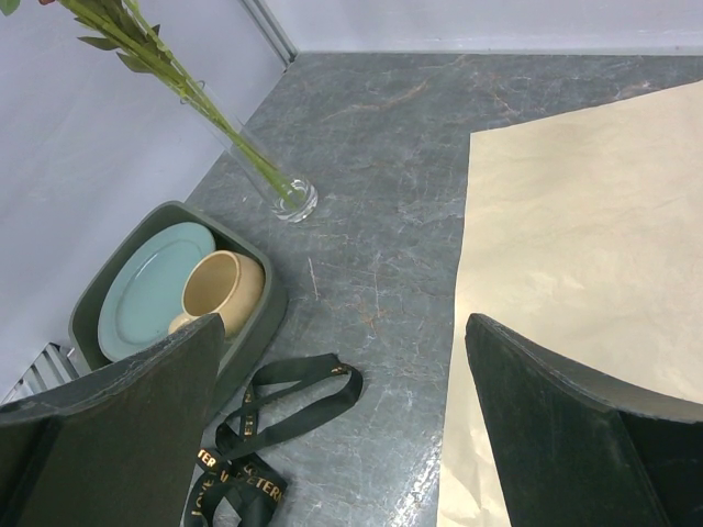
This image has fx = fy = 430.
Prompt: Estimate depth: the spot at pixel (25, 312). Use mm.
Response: 720 millimeters

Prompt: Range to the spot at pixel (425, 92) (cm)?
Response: 61.4 centimeters

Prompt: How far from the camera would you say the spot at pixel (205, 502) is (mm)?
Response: 432 millimeters

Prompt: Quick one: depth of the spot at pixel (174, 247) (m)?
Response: 0.648 meters

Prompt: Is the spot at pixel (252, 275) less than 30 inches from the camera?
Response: Yes

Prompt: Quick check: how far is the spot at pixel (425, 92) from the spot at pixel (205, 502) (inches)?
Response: 22.8 inches

